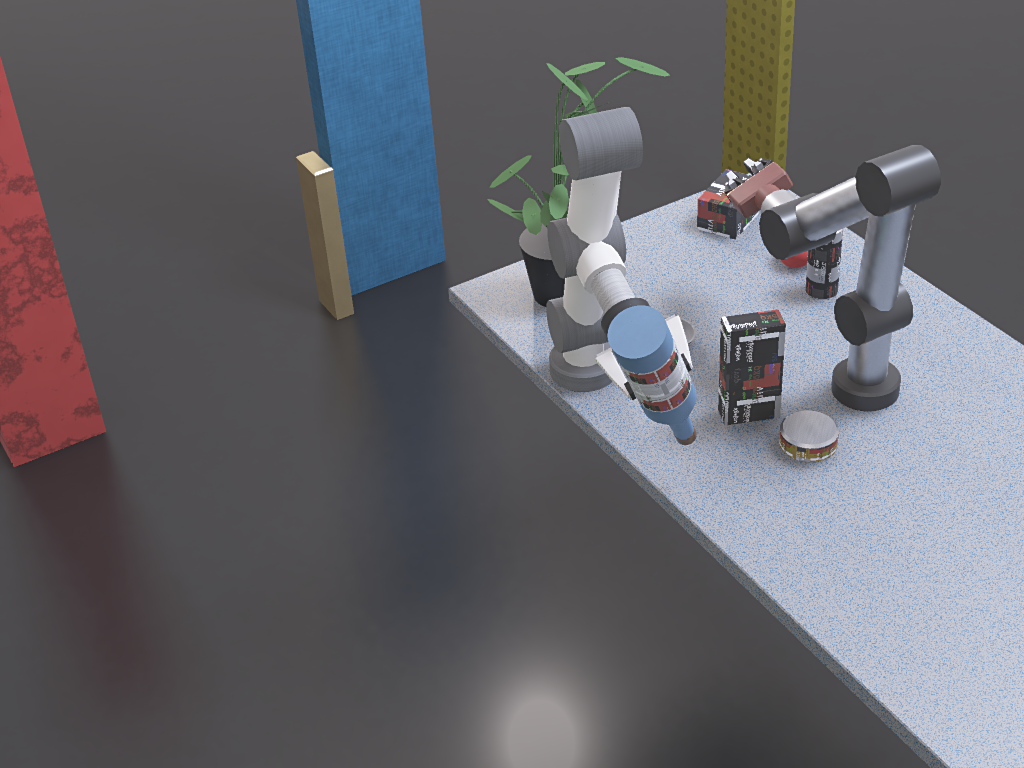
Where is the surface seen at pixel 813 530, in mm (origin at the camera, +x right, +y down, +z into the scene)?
(417, 202, 2179)

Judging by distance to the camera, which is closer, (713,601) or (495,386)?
(713,601)

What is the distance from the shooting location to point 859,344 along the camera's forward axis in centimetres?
230.1

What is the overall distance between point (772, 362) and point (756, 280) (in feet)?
1.259

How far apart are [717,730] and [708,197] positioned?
958 mm

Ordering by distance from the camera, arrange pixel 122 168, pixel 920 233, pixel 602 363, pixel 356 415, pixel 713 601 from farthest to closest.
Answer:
pixel 122 168 → pixel 920 233 → pixel 356 415 → pixel 713 601 → pixel 602 363

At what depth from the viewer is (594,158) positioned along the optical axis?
207.8 cm

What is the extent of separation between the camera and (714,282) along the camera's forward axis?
2.661 meters

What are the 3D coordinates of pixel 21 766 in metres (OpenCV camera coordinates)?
(-0.895, 0.698, 2.878)

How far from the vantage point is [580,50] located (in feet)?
16.430

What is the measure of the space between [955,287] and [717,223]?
134.1cm

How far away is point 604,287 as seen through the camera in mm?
2171

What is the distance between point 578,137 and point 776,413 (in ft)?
1.853

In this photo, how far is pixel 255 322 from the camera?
12.916ft

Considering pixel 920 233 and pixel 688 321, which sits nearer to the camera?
pixel 688 321

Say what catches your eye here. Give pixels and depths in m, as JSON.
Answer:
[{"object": "can", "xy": [824, 269], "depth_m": 2.561}, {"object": "box", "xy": [751, 367], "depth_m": 2.304}]

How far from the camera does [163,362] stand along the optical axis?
382.7 cm

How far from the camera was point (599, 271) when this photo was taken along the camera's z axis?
2186 millimetres
